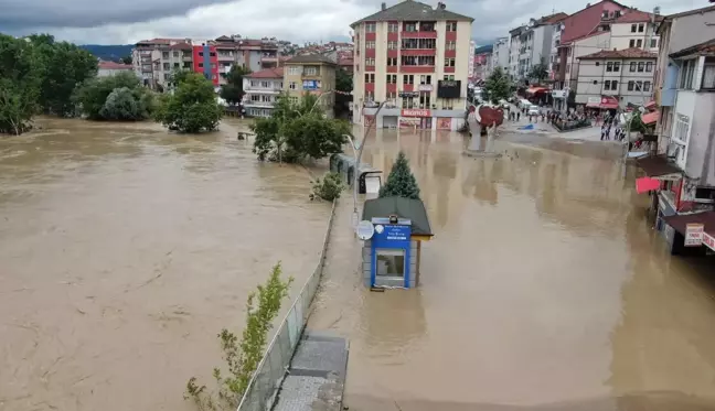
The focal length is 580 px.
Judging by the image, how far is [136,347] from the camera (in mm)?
15023

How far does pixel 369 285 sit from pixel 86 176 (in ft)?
90.9

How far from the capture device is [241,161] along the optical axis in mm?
46188

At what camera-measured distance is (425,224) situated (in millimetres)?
18391

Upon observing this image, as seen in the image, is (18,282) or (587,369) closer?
(587,369)

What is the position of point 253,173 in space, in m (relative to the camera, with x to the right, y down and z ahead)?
(-7.30, -2.24, 40.69)

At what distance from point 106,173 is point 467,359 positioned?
3309 centimetres

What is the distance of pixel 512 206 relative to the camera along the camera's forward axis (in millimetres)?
30922

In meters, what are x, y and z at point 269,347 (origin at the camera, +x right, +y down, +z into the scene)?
(-1.61, 2.62, 10.67)

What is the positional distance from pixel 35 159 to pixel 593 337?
4610 cm

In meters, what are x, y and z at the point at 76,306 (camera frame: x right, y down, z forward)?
(-8.42, 3.04, 17.42)

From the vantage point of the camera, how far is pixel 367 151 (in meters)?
51.7

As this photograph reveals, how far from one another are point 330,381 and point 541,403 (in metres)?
4.87

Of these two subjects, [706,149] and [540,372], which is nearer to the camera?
[540,372]

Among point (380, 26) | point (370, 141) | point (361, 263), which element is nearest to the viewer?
point (361, 263)

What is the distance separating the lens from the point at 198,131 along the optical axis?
66.6m

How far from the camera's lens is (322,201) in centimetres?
3189

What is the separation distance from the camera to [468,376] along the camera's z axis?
13.7m

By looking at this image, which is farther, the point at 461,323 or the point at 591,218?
the point at 591,218

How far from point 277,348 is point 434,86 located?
6193cm

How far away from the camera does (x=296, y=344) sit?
1268 cm

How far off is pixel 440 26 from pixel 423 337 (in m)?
58.7

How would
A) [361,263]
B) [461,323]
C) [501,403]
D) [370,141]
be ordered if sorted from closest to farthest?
[501,403], [461,323], [361,263], [370,141]
